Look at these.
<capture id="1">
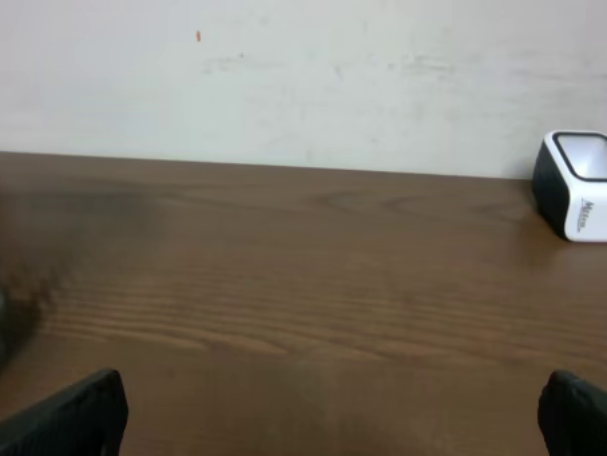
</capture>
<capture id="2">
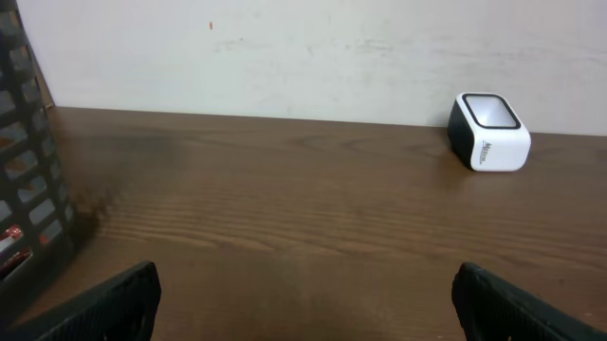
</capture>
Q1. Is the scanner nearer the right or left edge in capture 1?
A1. Right.

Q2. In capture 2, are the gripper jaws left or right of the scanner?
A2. Left.

